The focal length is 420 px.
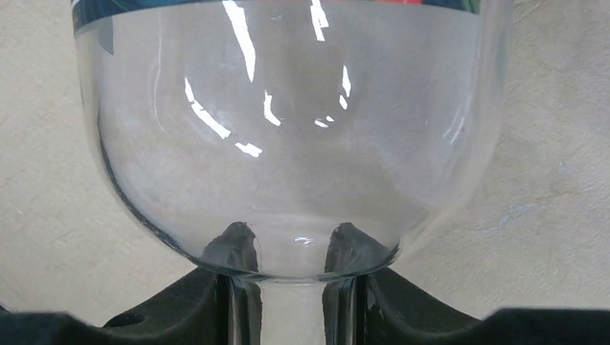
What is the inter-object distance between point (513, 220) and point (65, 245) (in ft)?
0.805

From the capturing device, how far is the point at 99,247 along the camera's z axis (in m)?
0.236

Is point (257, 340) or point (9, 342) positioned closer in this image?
point (9, 342)

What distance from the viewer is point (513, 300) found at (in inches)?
8.17

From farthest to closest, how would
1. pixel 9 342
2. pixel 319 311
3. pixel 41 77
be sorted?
1. pixel 41 77
2. pixel 319 311
3. pixel 9 342

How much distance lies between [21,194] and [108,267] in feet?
0.218

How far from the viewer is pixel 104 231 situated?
9.21 inches

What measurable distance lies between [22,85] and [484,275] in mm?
267

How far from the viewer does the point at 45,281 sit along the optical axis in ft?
0.801

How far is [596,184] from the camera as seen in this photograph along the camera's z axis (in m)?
0.196

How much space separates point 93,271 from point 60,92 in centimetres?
10.3

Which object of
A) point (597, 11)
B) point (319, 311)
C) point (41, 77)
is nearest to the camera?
point (319, 311)

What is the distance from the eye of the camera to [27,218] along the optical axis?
0.788ft

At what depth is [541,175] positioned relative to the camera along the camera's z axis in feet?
0.651

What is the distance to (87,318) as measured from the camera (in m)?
0.244

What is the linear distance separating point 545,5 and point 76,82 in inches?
9.22

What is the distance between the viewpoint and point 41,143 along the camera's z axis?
0.762 ft

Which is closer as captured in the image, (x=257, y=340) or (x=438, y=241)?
(x=257, y=340)

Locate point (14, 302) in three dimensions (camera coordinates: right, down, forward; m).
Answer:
(-0.180, 0.081, 0.249)

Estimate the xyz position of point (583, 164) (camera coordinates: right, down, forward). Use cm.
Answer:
(13.0, -0.3, 19.5)

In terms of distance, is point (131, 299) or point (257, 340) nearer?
point (257, 340)

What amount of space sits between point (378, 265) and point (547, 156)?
0.137 metres

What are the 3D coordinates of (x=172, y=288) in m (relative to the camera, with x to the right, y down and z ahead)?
(-0.030, 0.026, 0.092)
